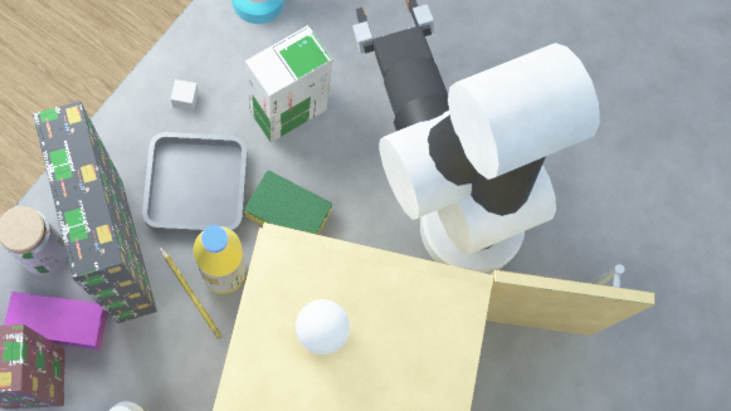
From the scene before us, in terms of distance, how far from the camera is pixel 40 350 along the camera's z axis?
106.1 centimetres

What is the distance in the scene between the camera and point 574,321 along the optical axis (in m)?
1.18

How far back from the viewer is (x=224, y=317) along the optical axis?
3.996 ft

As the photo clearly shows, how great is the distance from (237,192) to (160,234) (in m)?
0.12

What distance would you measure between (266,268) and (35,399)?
31.9 centimetres

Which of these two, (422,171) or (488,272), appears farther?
(488,272)

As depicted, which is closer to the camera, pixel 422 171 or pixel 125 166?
pixel 422 171

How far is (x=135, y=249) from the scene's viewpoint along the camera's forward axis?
114.4 centimetres

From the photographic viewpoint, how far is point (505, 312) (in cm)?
117.8

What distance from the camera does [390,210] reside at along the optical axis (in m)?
1.28

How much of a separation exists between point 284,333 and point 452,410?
0.19 meters

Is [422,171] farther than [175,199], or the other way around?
[175,199]

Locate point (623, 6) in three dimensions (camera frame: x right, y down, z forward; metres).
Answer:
(0.384, -0.297, 1.404)

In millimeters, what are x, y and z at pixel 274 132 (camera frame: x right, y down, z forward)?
(-124, -100, 1265)

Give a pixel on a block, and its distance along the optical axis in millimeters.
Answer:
(184,94), 1270 millimeters

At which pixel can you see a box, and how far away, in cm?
[93, 214], 95.4 cm

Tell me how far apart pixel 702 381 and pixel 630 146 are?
0.33 metres

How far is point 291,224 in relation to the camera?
1.23 meters

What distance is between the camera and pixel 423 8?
1215 mm
